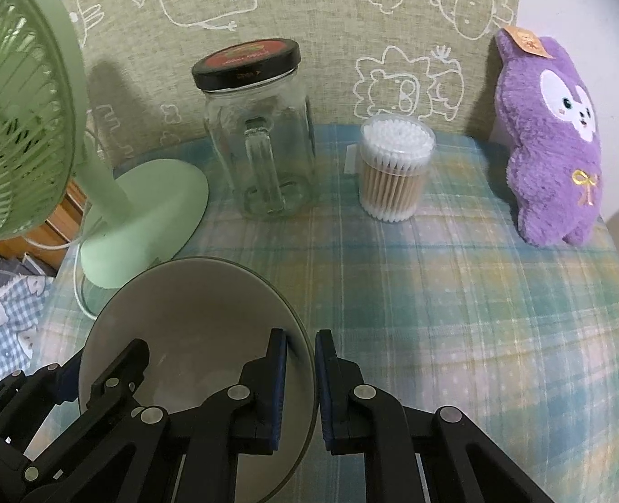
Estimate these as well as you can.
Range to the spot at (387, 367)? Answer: approximately 16.7 centimetres
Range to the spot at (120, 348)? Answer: approximately 12.3 centimetres
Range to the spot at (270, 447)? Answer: approximately 5.9 centimetres
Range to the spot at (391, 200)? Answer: approximately 21.1 centimetres
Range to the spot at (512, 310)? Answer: approximately 17.6 centimetres
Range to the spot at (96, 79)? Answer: approximately 21.9 centimetres
